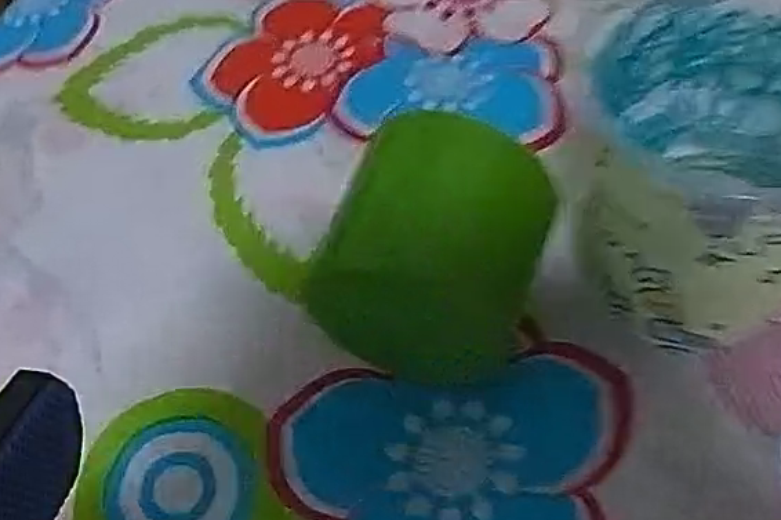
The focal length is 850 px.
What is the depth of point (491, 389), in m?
0.206
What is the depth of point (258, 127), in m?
0.269
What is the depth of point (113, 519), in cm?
18.1
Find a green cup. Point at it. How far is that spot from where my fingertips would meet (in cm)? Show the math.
Where the fingertips would meet: pixel (425, 359), depth ~ 13.1 cm
Green cup: pixel (436, 244), depth ~ 18.0 cm
Forward = object depth - fingertip depth = 18.0 - 13.1 = 4.9 cm
Right of the fingertips ~ 0.2 cm
Down from the fingertips ~ -1.2 cm
Distance = sqrt(forward**2 + right**2 + down**2) = sqrt(4.9**2 + 0.2**2 + (-1.2)**2) = 5.0 cm
